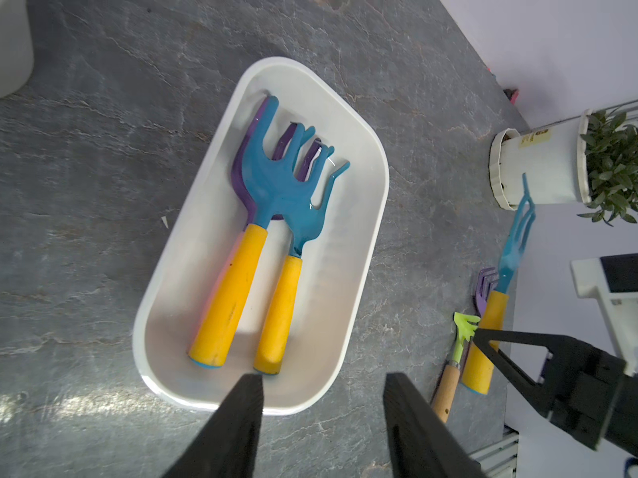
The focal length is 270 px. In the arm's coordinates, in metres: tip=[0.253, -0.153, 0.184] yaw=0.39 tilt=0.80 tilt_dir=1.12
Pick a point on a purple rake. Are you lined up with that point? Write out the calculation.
Purple rake: at (237, 165)
Going straight down, the gripper lands at: (214, 315)
Offset right in the picture ≈ 0.020 m
Offset up in the picture ≈ 0.107 m
Picture right, in the arm's axes = (cos(yaw), sin(yaw)) = (cos(0.39), sin(0.39)) = (0.925, 0.380)
Picture up, in the arm's axes = (-sin(yaw), cos(yaw)) = (-0.380, 0.925)
Move = offset right * picture right + offset up * picture up = 0.020 * (0.925, 0.380) + 0.107 * (-0.380, 0.925) = (-0.022, 0.107) m
Goal = tip + move = (0.253, -0.153) + (-0.022, 0.107) = (0.231, -0.046) m
Distance to move = sqrt((-0.022)^2 + 0.107^2) = 0.109 m
Lined up (within 0.02 m)? 0.109 >= 0.02, so no
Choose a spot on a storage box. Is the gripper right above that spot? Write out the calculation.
Storage box: at (189, 248)
Going straight down, the gripper lands at: (214, 315)
Offset right in the picture ≈ -0.009 m
Offset up in the picture ≈ 0.045 m
Picture right, in the arm's axes = (cos(yaw), sin(yaw)) = (cos(0.39), sin(0.39)) = (0.925, 0.380)
Picture up, in the arm's axes = (-sin(yaw), cos(yaw)) = (-0.380, 0.925)
Move = offset right * picture right + offset up * picture up = -0.009 * (0.925, 0.380) + 0.045 * (-0.380, 0.925) = (-0.025, 0.038) m
Goal = tip + move = (0.253, -0.153) + (-0.025, 0.038) = (0.228, -0.115) m
Distance to move = sqrt((-0.025)^2 + 0.038^2) = 0.045 m
Lined up (within 0.02 m)? 0.045 >= 0.02, so no
